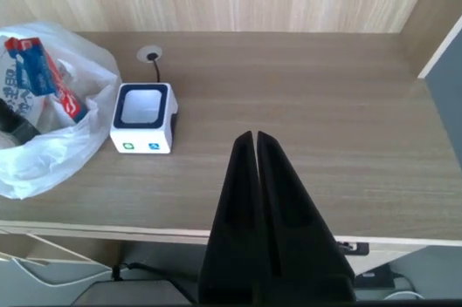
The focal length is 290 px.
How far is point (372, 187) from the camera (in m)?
0.465
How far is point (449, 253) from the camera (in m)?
1.115
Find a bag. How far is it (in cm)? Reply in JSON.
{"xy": [35, 165], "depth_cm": 42.6}
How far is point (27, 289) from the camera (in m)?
1.040
